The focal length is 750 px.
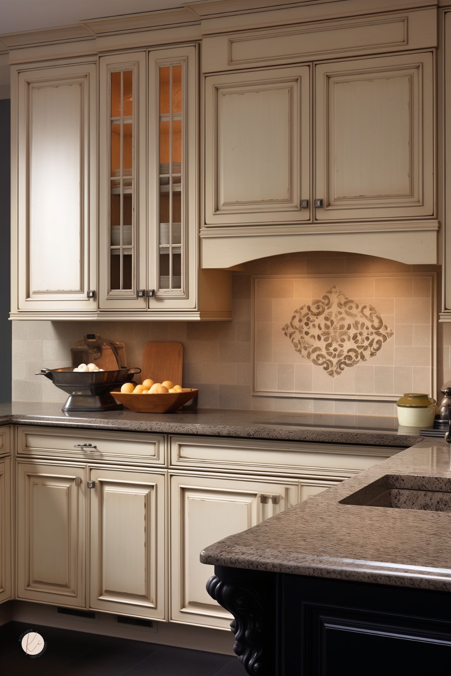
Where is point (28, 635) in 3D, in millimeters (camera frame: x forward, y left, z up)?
(3377, 885, -1335)

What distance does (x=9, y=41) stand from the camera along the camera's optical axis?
372cm

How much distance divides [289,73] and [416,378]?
1.41 meters

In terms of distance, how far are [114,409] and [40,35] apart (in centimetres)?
185

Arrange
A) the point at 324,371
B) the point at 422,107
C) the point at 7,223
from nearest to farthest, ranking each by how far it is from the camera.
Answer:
the point at 422,107 < the point at 324,371 < the point at 7,223

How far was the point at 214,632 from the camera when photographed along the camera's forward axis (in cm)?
321

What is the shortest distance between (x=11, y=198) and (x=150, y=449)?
150cm

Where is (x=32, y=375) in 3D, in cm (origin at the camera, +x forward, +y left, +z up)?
(407, 105, -21)

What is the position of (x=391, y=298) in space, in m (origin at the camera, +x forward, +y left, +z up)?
(3.34, -0.74, 0.17)

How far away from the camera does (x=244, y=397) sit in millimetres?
3623

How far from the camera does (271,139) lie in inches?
125

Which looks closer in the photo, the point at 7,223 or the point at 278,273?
the point at 278,273

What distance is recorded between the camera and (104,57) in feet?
11.6

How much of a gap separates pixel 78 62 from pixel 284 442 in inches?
82.1

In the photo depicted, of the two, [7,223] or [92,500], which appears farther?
[7,223]

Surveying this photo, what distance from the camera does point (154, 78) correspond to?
3.45 metres

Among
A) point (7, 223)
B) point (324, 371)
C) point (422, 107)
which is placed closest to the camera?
point (422, 107)

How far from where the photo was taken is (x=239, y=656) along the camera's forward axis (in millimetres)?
1374

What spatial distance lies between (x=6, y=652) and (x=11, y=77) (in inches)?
106

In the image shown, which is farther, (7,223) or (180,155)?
(7,223)

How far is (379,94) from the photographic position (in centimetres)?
302

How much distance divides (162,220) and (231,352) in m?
0.71

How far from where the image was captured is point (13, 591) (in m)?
3.42
